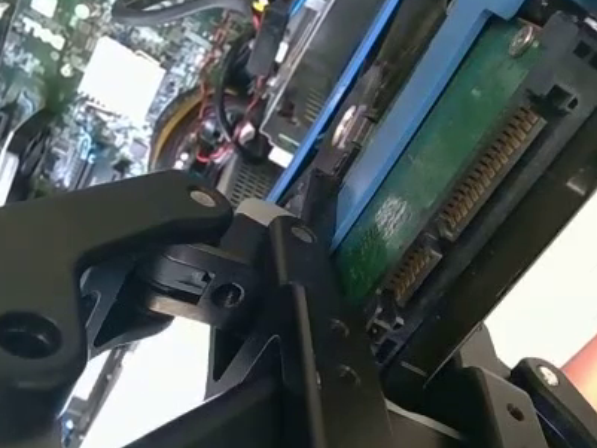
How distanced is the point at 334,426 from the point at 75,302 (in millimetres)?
36

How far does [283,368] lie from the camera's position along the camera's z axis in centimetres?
8.6

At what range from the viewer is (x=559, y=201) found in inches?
3.66

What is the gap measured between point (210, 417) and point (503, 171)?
2.34 inches

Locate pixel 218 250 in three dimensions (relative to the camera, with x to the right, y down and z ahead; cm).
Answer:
(-1.4, 0.5, 10.8)

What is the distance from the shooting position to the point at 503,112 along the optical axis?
0.311 ft

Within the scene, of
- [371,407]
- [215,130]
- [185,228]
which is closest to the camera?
[371,407]

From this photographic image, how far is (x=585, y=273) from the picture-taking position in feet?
1.561

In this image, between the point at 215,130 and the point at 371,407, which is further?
the point at 215,130

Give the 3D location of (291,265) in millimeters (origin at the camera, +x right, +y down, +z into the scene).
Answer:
(-1, 7, 103)

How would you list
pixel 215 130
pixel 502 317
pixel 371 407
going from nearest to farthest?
pixel 371 407 → pixel 215 130 → pixel 502 317

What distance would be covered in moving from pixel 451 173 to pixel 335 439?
0.052 m

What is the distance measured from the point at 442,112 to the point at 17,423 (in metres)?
0.088

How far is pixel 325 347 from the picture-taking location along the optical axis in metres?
0.086

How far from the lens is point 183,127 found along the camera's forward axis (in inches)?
13.95

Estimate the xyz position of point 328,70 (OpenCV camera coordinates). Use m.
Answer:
(0.013, -0.067, 0.262)

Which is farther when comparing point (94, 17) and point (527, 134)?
point (94, 17)

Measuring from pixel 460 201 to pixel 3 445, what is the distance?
7.6cm

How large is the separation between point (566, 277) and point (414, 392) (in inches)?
16.45

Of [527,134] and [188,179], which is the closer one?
[527,134]

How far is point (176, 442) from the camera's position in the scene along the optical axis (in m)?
0.070

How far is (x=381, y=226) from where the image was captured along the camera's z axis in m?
0.118

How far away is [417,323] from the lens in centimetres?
10.8
